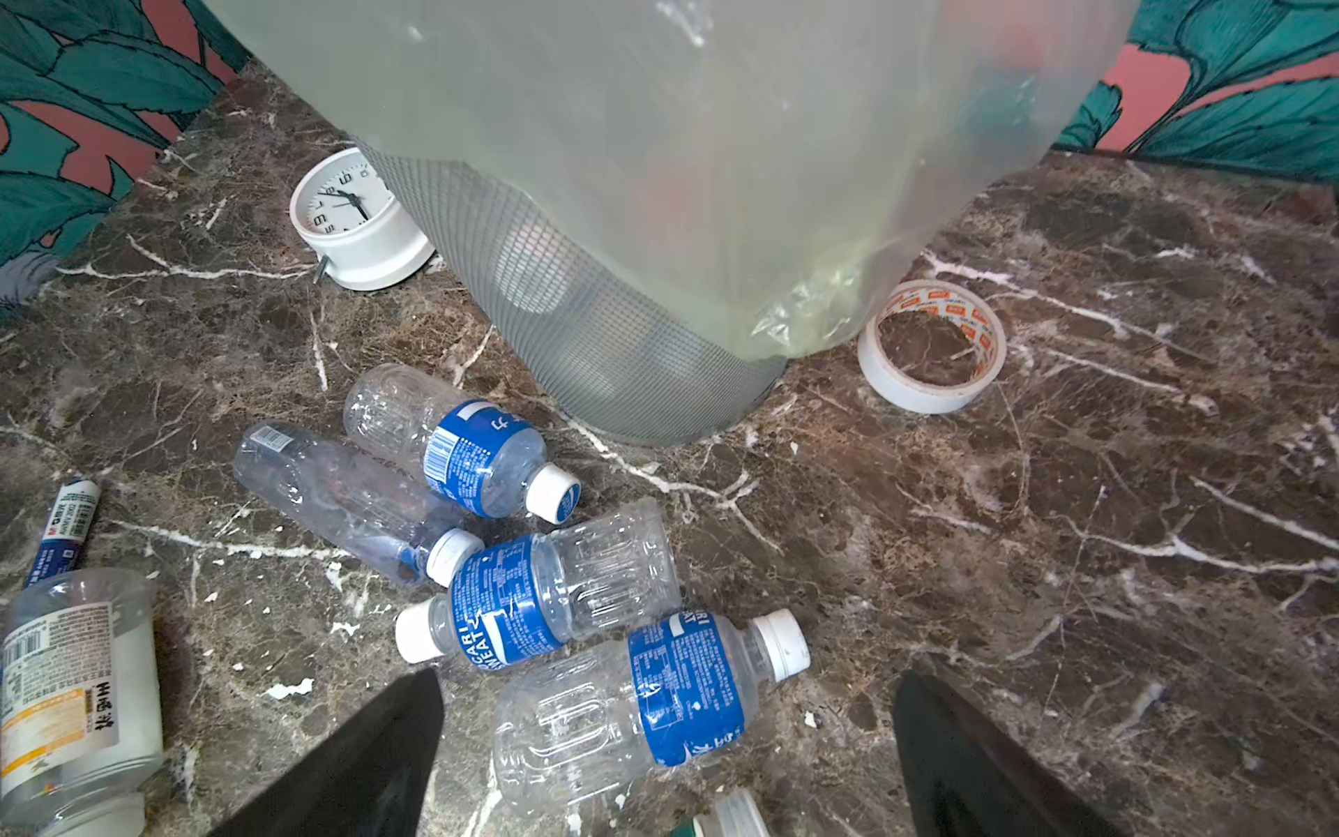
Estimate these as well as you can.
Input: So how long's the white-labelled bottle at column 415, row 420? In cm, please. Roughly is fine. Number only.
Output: 17
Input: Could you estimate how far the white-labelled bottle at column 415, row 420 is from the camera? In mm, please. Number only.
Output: 299
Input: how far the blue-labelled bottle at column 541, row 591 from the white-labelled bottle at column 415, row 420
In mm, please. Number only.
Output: 135
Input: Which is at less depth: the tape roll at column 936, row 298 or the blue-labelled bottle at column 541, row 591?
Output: blue-labelled bottle
